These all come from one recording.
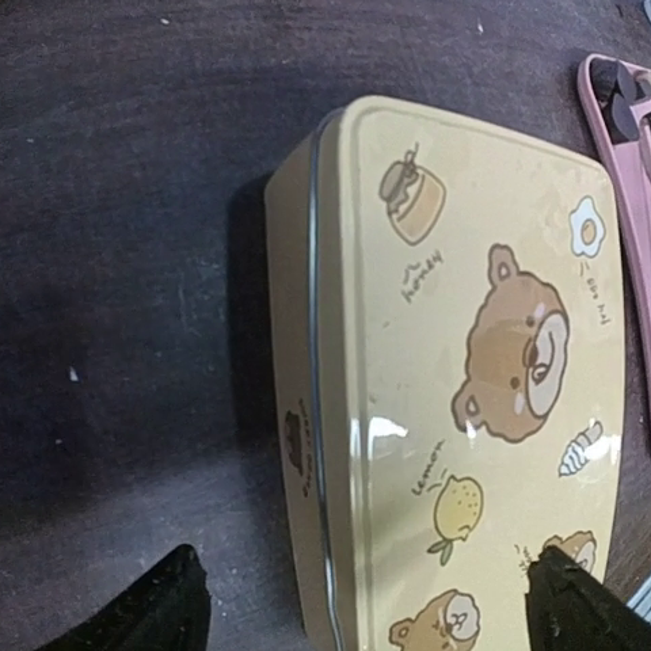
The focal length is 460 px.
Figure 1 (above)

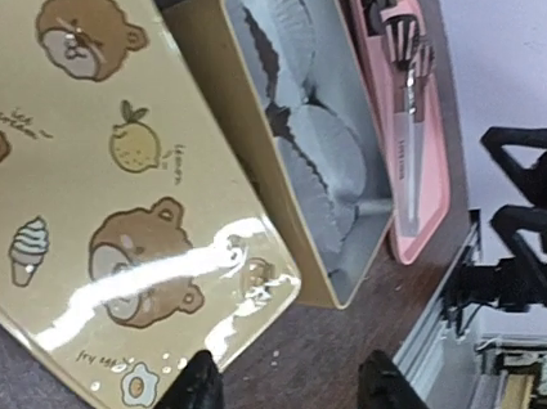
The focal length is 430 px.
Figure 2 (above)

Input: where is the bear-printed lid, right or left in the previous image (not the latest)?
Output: Right.
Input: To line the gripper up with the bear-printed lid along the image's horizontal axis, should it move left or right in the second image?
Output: Left.
